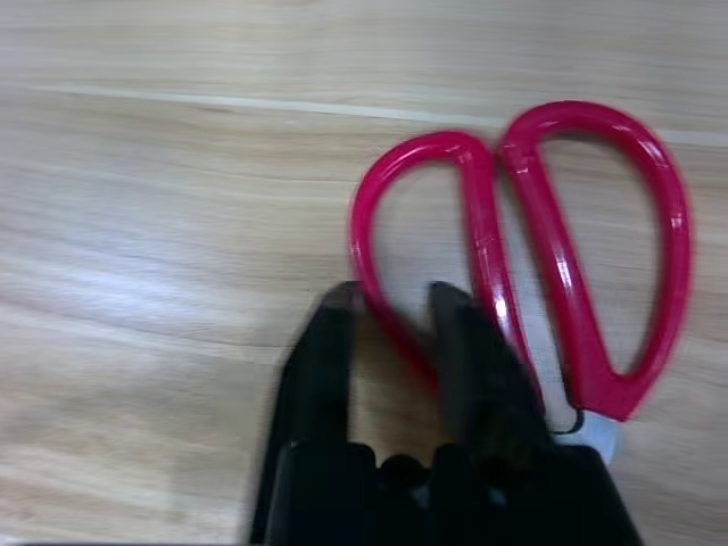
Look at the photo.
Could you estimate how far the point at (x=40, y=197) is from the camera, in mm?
143 mm
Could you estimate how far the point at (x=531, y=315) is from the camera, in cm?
12.0 cm
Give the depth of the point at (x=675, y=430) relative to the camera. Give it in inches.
4.3 in
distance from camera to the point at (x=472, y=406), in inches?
3.1 in
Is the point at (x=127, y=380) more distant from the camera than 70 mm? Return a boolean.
True
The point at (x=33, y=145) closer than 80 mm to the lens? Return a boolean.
False
